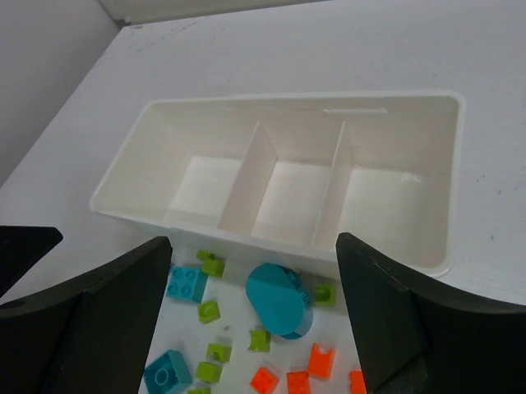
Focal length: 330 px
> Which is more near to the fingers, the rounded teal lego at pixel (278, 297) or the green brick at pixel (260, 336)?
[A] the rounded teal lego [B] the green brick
[A]
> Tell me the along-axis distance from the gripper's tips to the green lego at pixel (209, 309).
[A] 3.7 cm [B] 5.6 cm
[A]
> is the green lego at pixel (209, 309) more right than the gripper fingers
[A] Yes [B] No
[B]
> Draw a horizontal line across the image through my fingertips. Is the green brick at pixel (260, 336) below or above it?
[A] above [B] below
[B]
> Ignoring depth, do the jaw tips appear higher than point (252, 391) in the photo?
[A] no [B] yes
[B]
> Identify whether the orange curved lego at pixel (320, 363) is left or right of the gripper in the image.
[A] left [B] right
[B]
